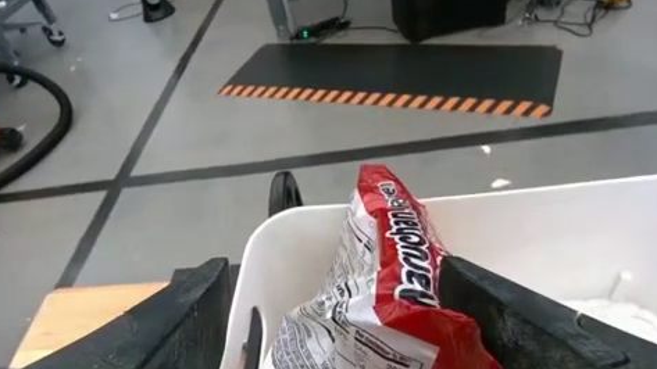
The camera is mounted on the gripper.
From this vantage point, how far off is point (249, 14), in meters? 2.85 m
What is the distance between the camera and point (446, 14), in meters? 2.09 m
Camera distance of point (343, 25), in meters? 2.41 m
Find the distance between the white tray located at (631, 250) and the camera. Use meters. 0.19 m
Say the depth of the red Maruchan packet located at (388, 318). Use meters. 0.10 m
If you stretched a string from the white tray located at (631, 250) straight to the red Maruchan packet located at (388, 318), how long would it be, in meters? 0.15 m
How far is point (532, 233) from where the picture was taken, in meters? 0.19 m
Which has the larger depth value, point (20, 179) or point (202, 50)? Point (202, 50)
